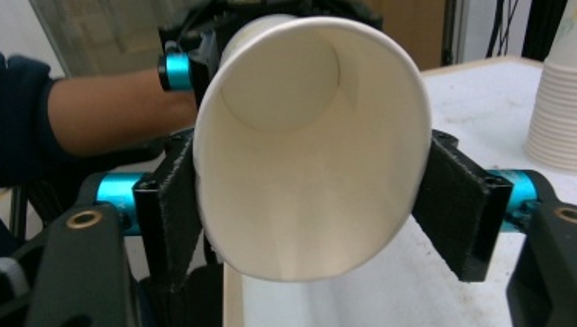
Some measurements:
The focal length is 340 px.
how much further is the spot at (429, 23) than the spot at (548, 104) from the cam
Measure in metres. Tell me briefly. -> About 1.471m.
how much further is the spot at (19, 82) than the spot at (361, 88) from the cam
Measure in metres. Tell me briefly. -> About 0.193m.
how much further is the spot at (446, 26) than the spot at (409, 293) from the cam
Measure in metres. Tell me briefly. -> About 1.654m.
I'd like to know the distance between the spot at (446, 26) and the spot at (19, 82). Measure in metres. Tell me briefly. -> About 2.047m.
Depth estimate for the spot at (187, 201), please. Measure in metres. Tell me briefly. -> 0.086m.
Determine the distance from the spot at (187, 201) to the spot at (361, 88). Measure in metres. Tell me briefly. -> Estimated: 0.071m.
